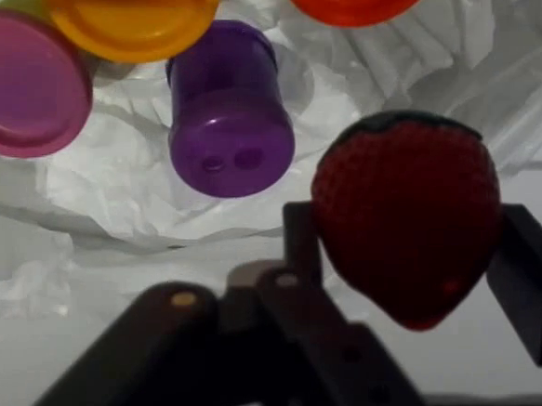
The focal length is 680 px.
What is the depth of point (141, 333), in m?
0.108
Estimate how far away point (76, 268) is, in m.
0.325
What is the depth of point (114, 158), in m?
0.296
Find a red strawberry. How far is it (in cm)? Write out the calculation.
Pixel: (415, 224)
Opposite edges: (332, 145), (487, 267)
Apparent size = √((487 - 332)² + (267 - 145)²) = 197 px
Physical size ≈ 4.5 cm
Depth = focal length × physical size / apparent size = 680 × 4.5 / 197 = 15.5 cm
